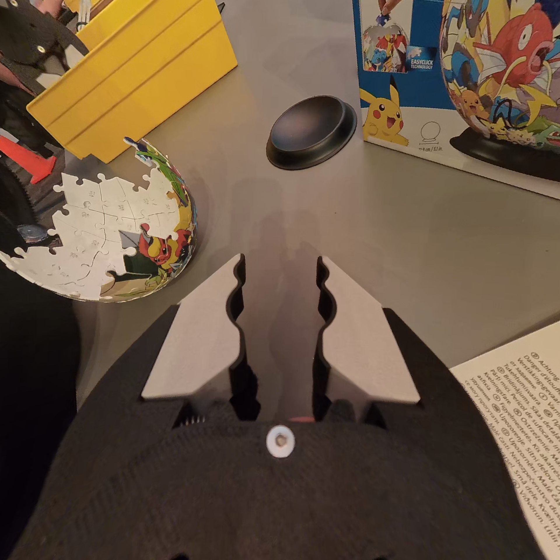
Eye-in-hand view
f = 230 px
28 centimetres — is the puzzle box seen at (454,75) closer than that to the camera? Yep
How far is the black stand seen at (312,133) away from the puzzle box seen at (454,75) (centimeters)? No need to be exact. Number only. 11
Which object, the instruction sheet seen at (521,424) or the black stand seen at (312,133), has more distance to the camera? black stand
